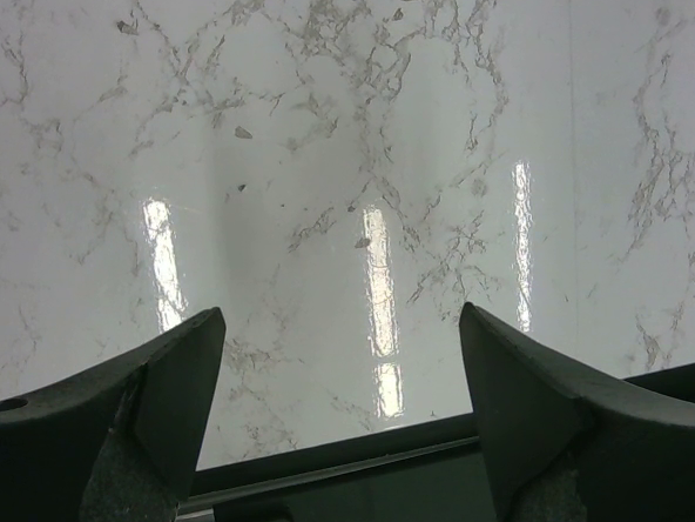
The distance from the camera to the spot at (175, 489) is 10.7 centimeters.
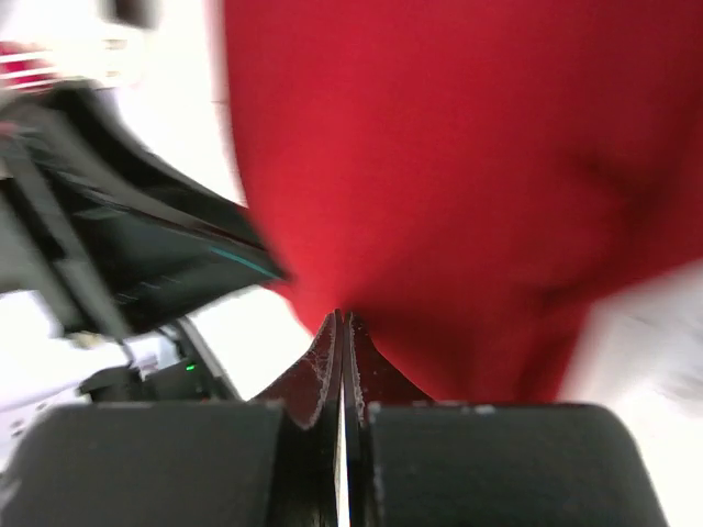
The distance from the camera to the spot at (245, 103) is 18.6 centimeters.
